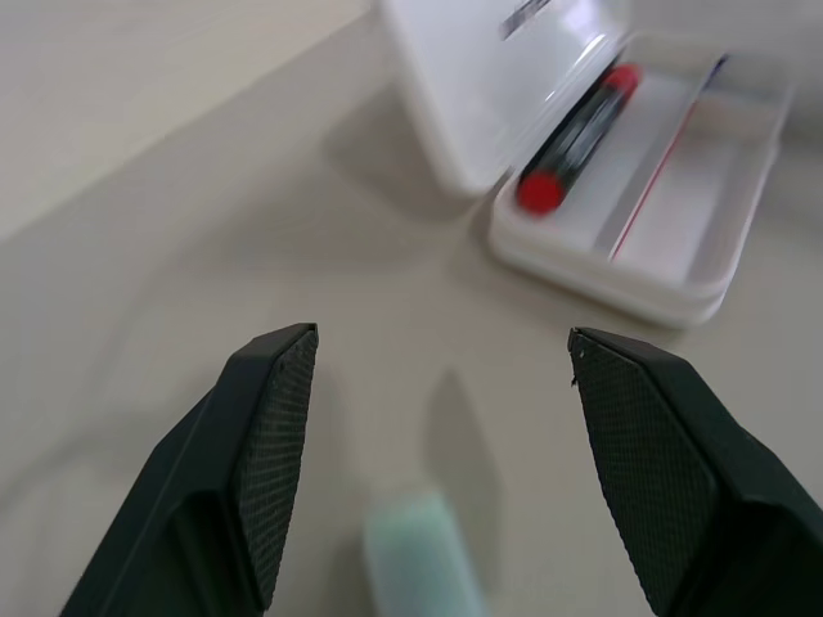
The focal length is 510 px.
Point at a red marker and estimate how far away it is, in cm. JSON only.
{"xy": [544, 187], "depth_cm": 18.2}
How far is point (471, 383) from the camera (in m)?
0.153
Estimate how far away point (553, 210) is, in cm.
18.7
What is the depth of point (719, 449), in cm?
6.1
